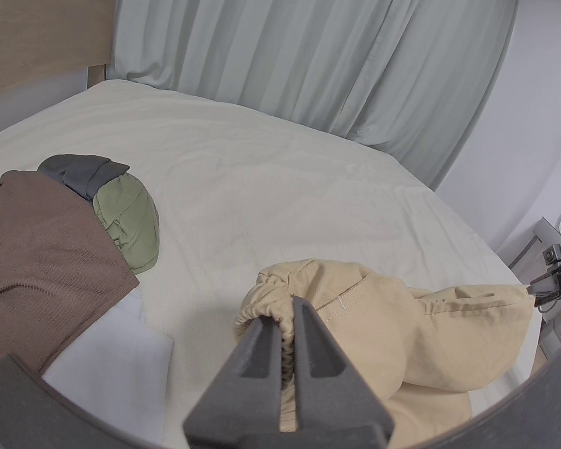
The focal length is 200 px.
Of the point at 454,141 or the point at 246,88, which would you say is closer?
the point at 246,88

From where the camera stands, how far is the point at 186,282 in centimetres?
23.2

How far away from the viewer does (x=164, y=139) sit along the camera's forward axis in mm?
437

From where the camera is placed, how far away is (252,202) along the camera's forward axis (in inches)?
15.07

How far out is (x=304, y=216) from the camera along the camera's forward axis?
0.405m

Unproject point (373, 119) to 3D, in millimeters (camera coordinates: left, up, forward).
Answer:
(-647, 709, 1191)

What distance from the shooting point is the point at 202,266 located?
25.5 centimetres

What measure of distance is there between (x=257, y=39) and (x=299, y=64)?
0.881ft

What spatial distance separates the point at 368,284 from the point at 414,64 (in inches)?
61.91

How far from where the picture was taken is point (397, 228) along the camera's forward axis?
0.503 m

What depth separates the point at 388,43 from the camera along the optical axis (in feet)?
2.618

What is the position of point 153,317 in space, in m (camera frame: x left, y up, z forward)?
(0.133, -0.102, 0.186)

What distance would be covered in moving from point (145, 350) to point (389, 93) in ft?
5.170

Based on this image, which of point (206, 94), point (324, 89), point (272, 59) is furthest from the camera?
point (324, 89)

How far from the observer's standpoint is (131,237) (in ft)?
0.685

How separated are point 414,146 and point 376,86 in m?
0.653

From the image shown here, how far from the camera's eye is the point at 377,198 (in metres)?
0.616

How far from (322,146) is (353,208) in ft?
1.639

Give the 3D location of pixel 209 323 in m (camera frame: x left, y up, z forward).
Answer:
(0.076, -0.110, 0.207)

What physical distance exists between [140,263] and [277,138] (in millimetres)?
666

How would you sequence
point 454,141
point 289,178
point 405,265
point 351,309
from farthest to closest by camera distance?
point 454,141
point 289,178
point 405,265
point 351,309

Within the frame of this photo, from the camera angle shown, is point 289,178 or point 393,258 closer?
point 393,258

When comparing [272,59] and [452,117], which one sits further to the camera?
[452,117]
